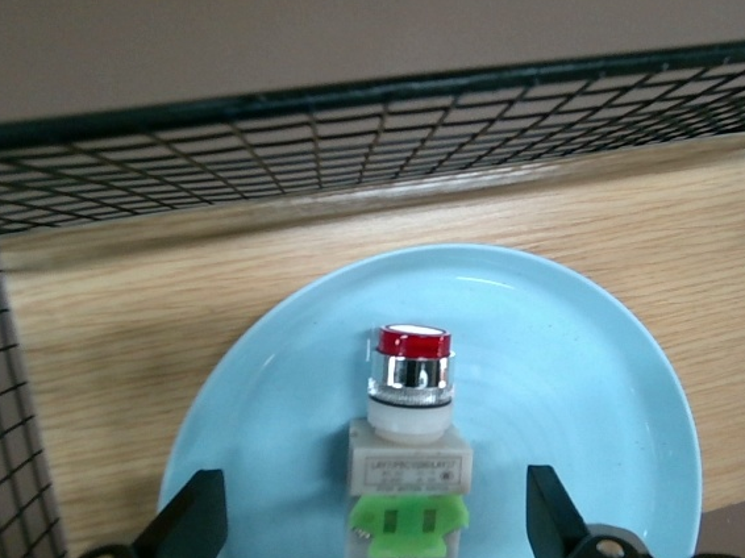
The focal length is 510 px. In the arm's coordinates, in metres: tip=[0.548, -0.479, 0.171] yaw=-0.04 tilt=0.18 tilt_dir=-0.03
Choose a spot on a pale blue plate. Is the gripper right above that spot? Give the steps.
Pale blue plate: pixel (578, 400)
Where the gripper would land: (378, 478)
Error right in the image ≈ 0.079 m
Error up in the image ≈ 0.014 m
Image right, in the arm's axes = (cos(yaw), sin(yaw)) = (cos(-0.04), sin(-0.04)) = (0.999, -0.040)
Image up, in the arm's axes = (-sin(yaw), cos(yaw)) = (0.040, 0.999)
Move = error right × image right + error up × image up = 0.079 × (0.999, -0.040) + 0.014 × (0.040, 0.999) = (0.079, 0.011) m
Goal = tip + move = (0.548, -0.479) + (0.079, 0.011) = (0.627, -0.468) m
Length of the move = √(0.079² + 0.011²) = 0.080 m
Lined up (within 0.02 m)? 0.080 ≥ 0.02, so no
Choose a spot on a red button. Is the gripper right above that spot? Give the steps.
Red button: pixel (408, 461)
Where the gripper would land: (378, 478)
Error right in the image ≈ 0.008 m
Error up in the image ≈ 0.008 m
Image right, in the arm's axes = (cos(yaw), sin(yaw)) = (cos(-0.04), sin(-0.04)) = (0.999, -0.040)
Image up, in the arm's axes = (-sin(yaw), cos(yaw)) = (0.040, 0.999)
Move = error right × image right + error up × image up = 0.008 × (0.999, -0.040) + 0.008 × (0.040, 0.999) = (0.008, 0.008) m
Goal = tip + move = (0.548, -0.479) + (0.008, 0.008) = (0.556, -0.471) m
Length of the move = √(0.008² + 0.008²) = 0.011 m
Lined up (within 0.02 m)? 0.011 < 0.02, so yes
